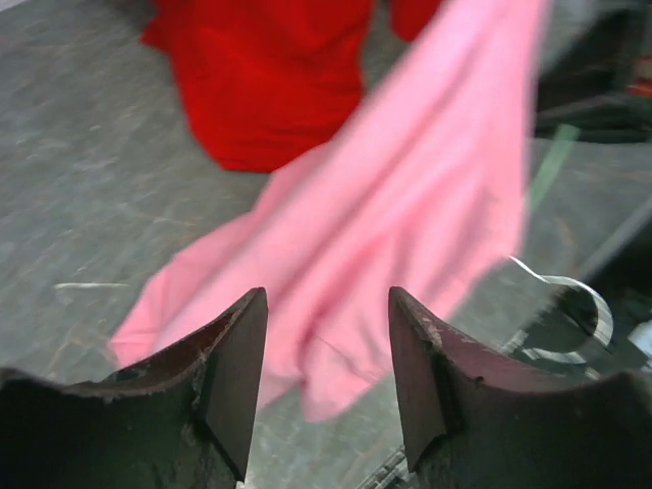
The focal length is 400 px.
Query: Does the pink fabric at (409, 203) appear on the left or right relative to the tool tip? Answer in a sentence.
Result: With the gripper as reference, the pink fabric sits to the right.
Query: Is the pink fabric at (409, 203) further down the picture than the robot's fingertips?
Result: No.
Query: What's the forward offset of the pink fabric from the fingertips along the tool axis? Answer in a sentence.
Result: Projected onto the approach axis, the distance from the fingertips to the pink fabric comes to 9.5 cm.
